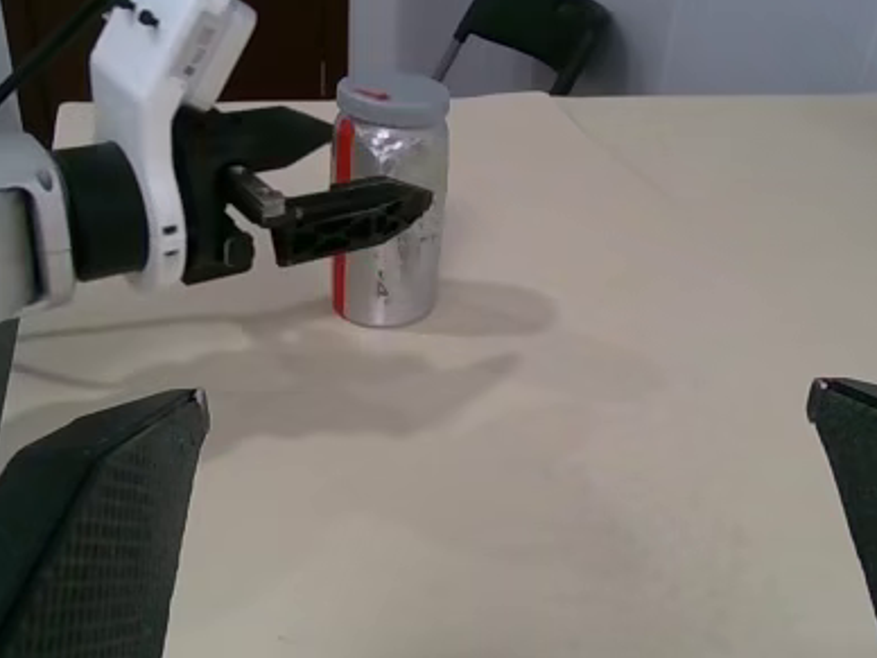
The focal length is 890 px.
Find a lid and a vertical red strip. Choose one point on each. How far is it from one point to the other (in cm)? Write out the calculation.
Lid: pixel (405, 100), depth ≈ 38.4 cm
Vertical red strip: pixel (346, 127), depth ≈ 38.6 cm
Gap across the image ≈ 2.8 cm
Depth gap = 38.6 - 38.4 = 0.2 cm
Straight-line distance = √(gap across the image² + depth gap²) = √(2.8² + 0.2²) = 2.8 cm
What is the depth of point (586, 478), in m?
0.35
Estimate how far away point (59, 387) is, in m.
0.38
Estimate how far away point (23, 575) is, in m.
0.06
